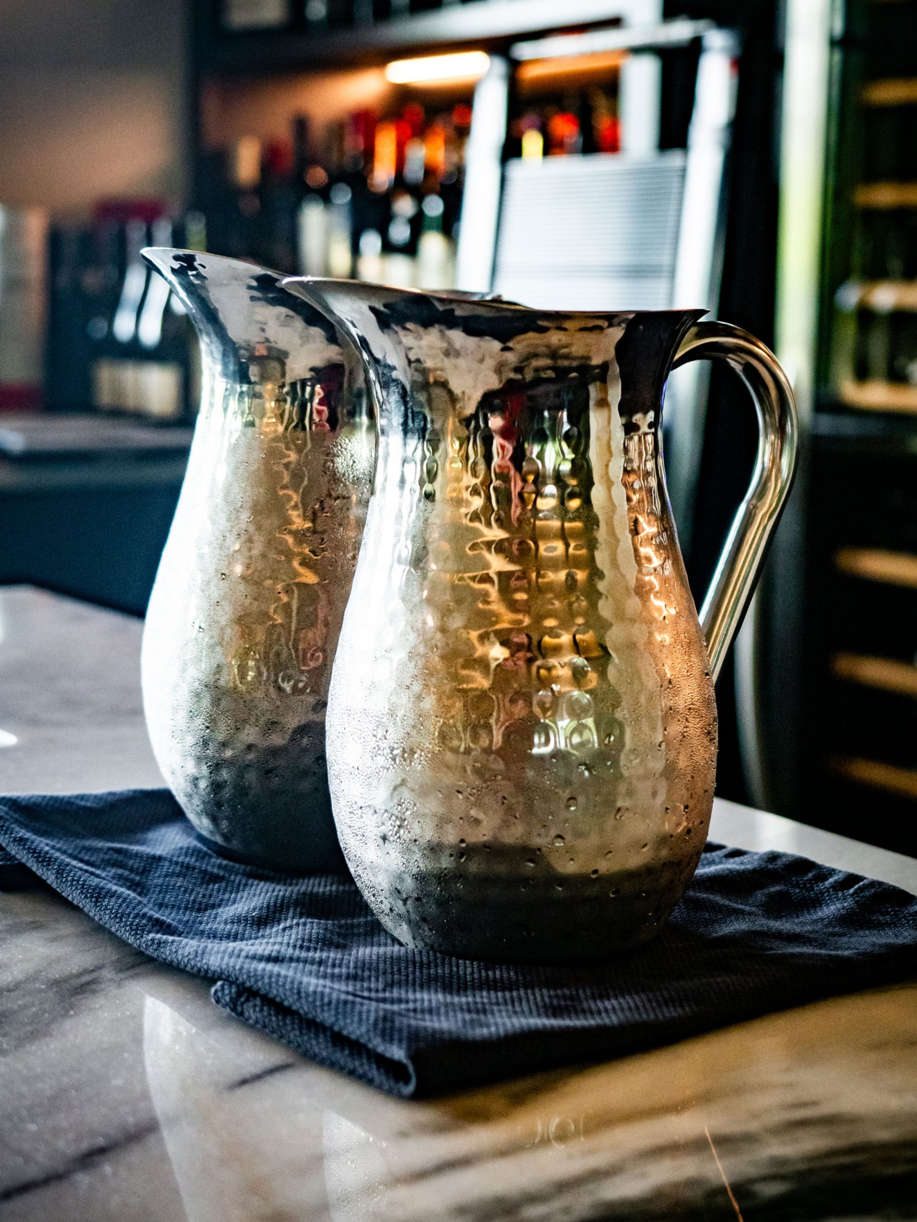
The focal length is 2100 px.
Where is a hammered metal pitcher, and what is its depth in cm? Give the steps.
Position in the image: (533, 622)
Edge pixels: (518, 959), (548, 314)
Apparent size = sqrt((548 - 518)**2 + (959 - 314)**2) = 646 px
Physical size ~ 20.2 cm
Distance from the camera = focal length * physical size / apparent size = 2100 * 20.2 / 646 = 65.7 cm
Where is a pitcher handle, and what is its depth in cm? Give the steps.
Position in the image: (763, 474)
Edge pixels: (714, 679), (751, 335)
Apparent size = sqrt((751 - 714)**2 + (679 - 335)**2) = 346 px
Physical size ~ 11.8 cm
Distance from the camera = focal length * physical size / apparent size = 2100 * 11.8 / 346 = 71.6 cm
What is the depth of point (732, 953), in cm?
70.3
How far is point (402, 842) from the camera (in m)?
0.665
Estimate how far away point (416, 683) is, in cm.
65.8
